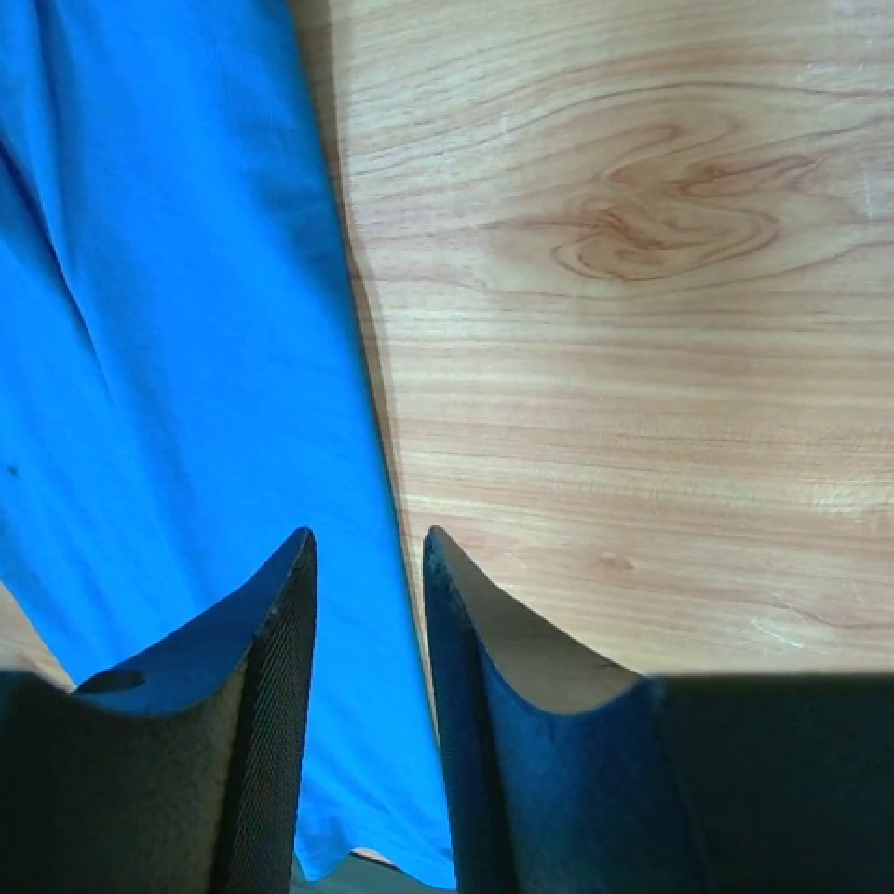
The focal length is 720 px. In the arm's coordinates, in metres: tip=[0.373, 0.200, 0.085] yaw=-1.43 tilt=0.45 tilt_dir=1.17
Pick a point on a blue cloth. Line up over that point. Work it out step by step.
Blue cloth: at (62, 222)
Where the gripper would land: (465, 381)
Offset right in the image ≈ -0.114 m
Offset up in the image ≈ 0.036 m
Image right, in the arm's axes = (cos(yaw), sin(yaw)) = (cos(-1.43), sin(-1.43)) = (0.140, -0.990)
Image up, in the arm's axes = (-sin(yaw), cos(yaw)) = (0.990, 0.140)
Move = offset right × image right + offset up × image up = -0.114 × (0.140, -0.990) + 0.036 × (0.990, 0.140) = (0.020, 0.118) m
Goal = tip + move = (0.373, 0.200) + (0.020, 0.118) = (0.393, 0.318) m
Distance to move = √(0.020² + 0.118²) = 0.120 m
Lined up to begin with (within 0.02 m)? 0.120 ≥ 0.02, so no
